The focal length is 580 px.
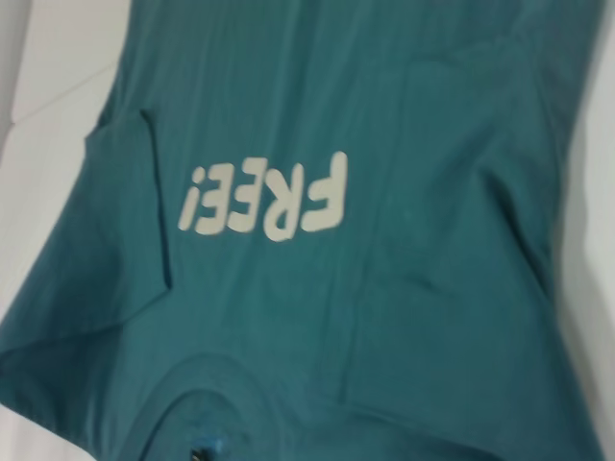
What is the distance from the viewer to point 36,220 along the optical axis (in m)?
0.694

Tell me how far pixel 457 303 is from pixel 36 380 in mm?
397

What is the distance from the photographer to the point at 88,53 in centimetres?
69.1

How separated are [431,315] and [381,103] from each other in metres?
0.130

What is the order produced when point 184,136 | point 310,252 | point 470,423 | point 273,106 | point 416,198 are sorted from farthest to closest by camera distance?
point 184,136
point 273,106
point 310,252
point 416,198
point 470,423

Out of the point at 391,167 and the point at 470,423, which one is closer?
the point at 470,423

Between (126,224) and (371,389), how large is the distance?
1.029 feet

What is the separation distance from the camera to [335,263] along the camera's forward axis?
0.342 meters

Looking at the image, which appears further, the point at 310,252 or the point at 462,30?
the point at 310,252

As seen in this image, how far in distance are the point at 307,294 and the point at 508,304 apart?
131mm

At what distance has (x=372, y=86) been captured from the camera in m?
0.350

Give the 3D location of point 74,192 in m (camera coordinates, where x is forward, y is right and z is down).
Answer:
(0.599, -0.243, -0.041)

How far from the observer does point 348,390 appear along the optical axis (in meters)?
0.312

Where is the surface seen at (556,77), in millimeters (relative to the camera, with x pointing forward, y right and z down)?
(266, 110, -70)

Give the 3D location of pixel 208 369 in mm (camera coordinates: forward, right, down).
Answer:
(404, -73, 94)

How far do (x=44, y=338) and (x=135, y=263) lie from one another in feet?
0.336

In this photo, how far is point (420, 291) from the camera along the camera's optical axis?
0.967ft

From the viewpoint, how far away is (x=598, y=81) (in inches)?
10.04

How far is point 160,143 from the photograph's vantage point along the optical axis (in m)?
0.520

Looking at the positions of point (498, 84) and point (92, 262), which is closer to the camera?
point (498, 84)

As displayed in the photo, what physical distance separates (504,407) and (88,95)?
22.82 inches

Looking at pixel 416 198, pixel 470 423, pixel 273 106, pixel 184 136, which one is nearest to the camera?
pixel 470 423

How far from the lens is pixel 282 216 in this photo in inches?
15.12
